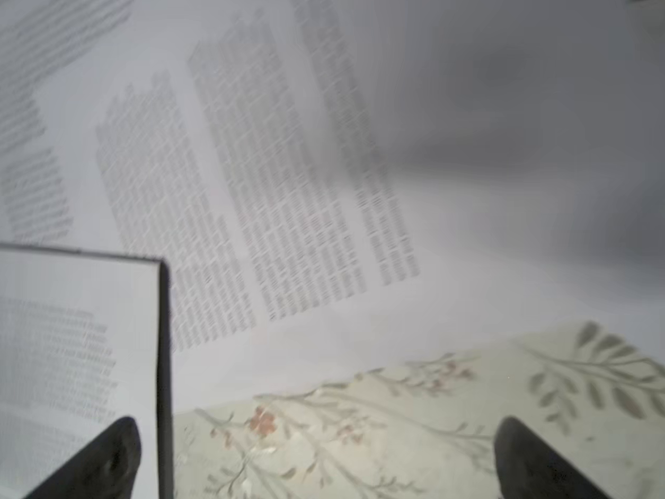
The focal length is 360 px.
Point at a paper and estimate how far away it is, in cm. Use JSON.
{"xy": [360, 124], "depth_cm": 16.5}
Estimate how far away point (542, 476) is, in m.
0.078
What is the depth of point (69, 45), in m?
0.223
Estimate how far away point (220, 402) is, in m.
0.202
